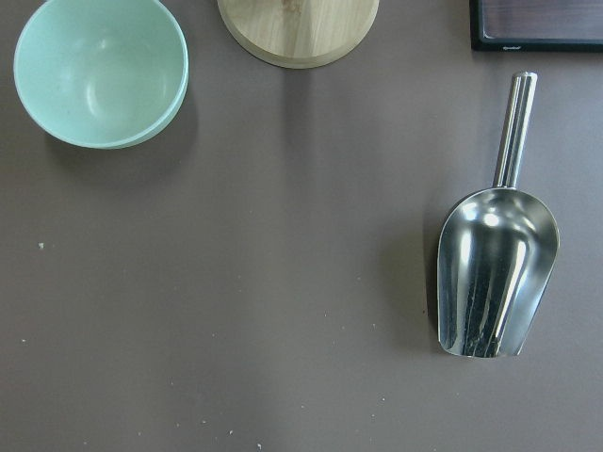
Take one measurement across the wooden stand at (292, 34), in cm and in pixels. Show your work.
True span: about 12.3 cm
Edges: (231, 34), (366, 34)
Apparent span = 366 - 231 = 135 px
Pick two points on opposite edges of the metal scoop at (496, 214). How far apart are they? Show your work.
True span: about 8.3 cm
Edges: (457, 204), (558, 230)
Apparent span = sqrt((558 - 457)^2 + (230 - 204)^2) = 104 px
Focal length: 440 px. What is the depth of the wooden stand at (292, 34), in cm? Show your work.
Depth = focal length * true span / apparent span = 440 * 12.3 / 135 = 40.1 cm
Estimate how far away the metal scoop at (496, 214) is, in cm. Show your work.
Depth = focal length * true span / apparent span = 440 * 8.3 / 104 = 35.1 cm
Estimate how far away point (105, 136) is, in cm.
36.8
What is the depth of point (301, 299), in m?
0.385
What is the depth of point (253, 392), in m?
0.377
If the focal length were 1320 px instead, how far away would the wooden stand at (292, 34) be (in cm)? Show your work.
Depth = focal length * true span / apparent span = 1320 * 12.3 / 135 = 120.3 cm
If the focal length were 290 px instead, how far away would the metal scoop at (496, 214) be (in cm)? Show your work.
Depth = focal length * true span / apparent span = 290 * 8.3 / 104 = 23.1 cm
